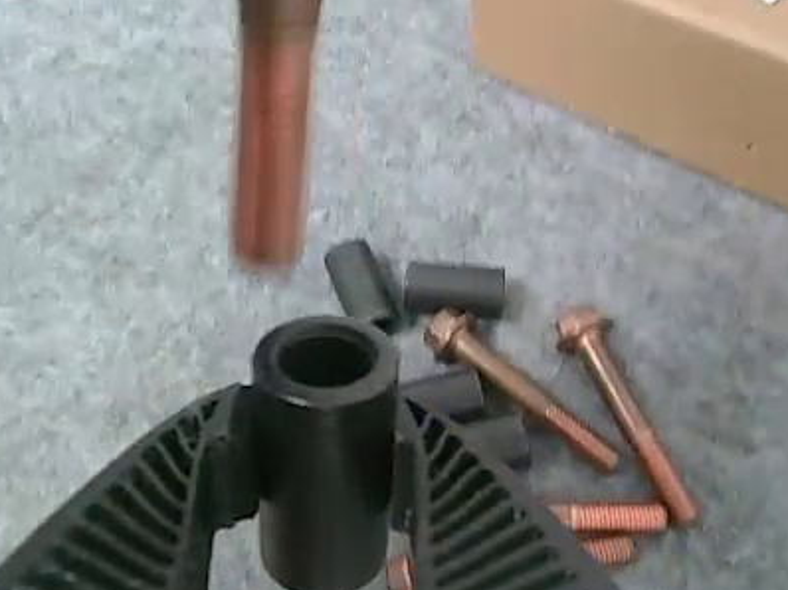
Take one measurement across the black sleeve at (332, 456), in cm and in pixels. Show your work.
Physical size ≈ 1.9 cm
Opposite edges: (254, 456), (393, 456)
Size in pixels = 393 − 254 = 139 px
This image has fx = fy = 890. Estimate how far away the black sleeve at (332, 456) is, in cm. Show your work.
Depth = focal length × physical size / size in pixels = 890 × 1.9 / 139 = 12.2 cm
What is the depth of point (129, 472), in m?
0.108
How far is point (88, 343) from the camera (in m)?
0.326
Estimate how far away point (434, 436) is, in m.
0.124
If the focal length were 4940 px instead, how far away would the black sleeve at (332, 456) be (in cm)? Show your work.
Depth = focal length × physical size / size in pixels = 4940 × 1.9 / 139 = 67.5 cm
